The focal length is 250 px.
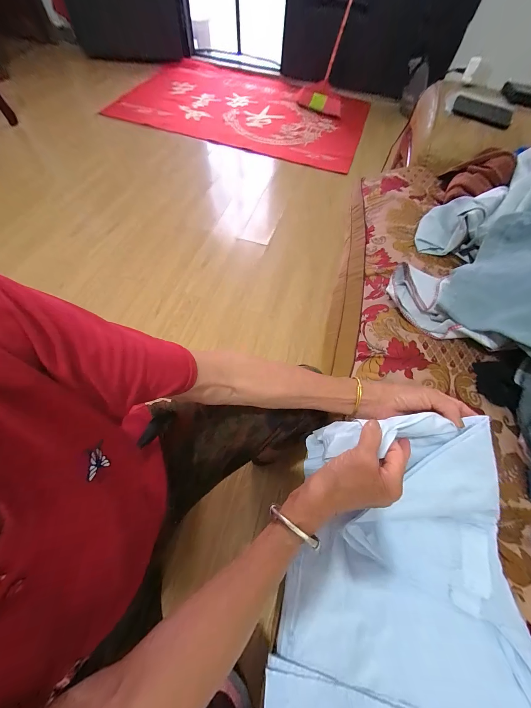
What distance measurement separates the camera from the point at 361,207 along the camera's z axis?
0.762 m

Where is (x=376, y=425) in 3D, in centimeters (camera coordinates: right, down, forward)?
(12.9, 8.3, 29.4)

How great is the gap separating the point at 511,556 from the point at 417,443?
0.186 meters

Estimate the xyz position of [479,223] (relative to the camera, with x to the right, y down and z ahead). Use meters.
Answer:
(0.451, -0.275, 0.533)

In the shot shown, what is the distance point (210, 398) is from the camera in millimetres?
327

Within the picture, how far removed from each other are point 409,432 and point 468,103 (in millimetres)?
980

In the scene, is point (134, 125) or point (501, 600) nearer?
point (501, 600)

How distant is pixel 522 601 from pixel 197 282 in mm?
1124

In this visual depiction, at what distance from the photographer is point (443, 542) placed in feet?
0.997

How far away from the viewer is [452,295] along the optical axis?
0.464 metres

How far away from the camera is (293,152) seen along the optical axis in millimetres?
1695

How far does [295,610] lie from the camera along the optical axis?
0.327 metres

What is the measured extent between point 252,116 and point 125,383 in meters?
2.501

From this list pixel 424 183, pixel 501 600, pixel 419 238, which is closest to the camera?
pixel 501 600

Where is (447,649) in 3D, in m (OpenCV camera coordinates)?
(0.200, 0.324, 0.278)

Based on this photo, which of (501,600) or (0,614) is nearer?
(0,614)

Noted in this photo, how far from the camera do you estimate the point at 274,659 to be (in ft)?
1.009

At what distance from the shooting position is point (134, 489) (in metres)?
0.299

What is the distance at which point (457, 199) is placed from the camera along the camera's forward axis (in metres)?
0.602

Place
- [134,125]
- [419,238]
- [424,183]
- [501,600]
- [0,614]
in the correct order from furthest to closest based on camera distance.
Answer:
1. [134,125]
2. [424,183]
3. [419,238]
4. [501,600]
5. [0,614]

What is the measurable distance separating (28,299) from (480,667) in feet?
1.831

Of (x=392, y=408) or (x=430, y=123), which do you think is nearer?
(x=392, y=408)

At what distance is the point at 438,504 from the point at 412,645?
0.153 metres
